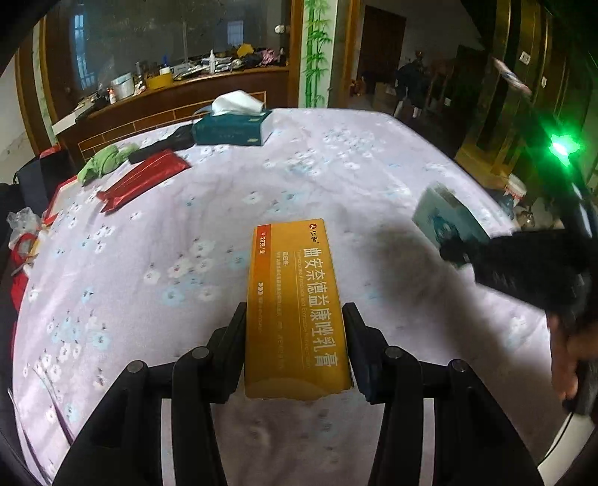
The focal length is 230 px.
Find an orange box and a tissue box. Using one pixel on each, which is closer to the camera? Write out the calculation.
Orange box: at (295, 345), depth ≈ 9.5 cm
Tissue box: at (229, 129), depth ≈ 37.5 cm
Comparison: 9.5 < 37.5
Closer to the camera: orange box
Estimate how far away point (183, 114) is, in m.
0.75
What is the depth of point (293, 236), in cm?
13.6
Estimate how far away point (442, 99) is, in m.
2.24
